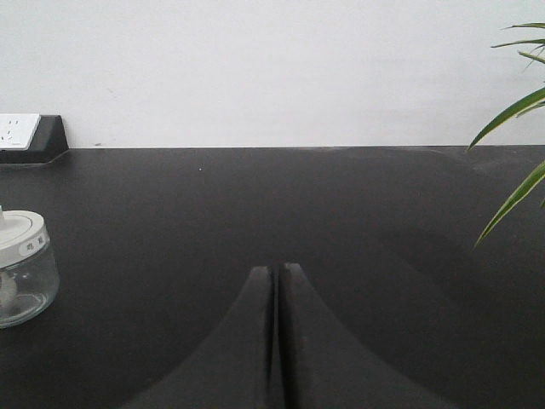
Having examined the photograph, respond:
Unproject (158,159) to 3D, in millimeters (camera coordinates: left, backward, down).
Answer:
(211, -785, -57)

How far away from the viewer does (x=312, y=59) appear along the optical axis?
79.3 cm

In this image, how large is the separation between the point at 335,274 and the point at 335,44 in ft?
1.630

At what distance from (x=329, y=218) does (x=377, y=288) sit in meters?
0.157

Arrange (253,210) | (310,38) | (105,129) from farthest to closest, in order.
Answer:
(105,129) > (310,38) > (253,210)

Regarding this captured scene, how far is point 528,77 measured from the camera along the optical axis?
0.826 meters

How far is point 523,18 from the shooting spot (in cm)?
77.8

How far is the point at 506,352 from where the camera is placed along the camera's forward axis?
1.136ft

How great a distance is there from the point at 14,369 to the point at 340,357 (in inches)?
13.98

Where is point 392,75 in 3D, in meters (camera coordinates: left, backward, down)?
(-0.231, -0.812, -0.221)

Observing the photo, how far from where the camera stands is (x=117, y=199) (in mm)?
627

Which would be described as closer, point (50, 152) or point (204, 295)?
point (204, 295)

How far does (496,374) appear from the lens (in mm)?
325

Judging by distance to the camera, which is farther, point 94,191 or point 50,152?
point 50,152

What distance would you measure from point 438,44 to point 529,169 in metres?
0.279

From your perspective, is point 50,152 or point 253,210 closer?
point 253,210

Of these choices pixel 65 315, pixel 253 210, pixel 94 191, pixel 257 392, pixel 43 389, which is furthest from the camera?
pixel 94 191

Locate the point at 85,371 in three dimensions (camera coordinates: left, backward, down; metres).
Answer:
(0.145, -0.330, 0.141)

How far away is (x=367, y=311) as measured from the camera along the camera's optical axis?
1.285ft

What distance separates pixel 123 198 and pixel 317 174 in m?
0.313

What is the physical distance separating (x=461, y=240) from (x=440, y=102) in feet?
1.359

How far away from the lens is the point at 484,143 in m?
0.873

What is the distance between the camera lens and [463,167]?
2.445 ft
